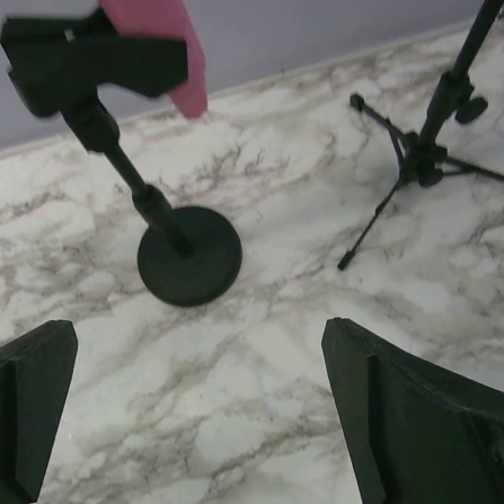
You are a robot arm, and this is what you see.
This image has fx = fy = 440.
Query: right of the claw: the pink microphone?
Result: nope
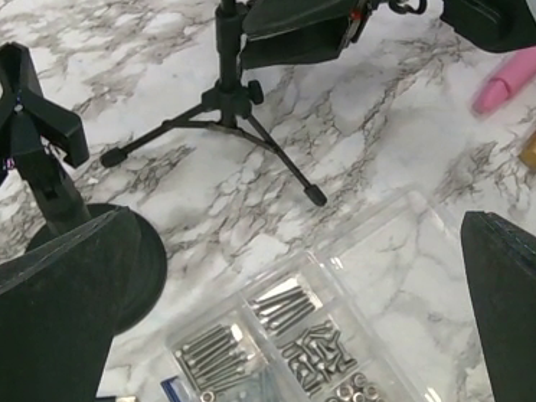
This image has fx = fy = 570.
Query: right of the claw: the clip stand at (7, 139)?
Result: nope
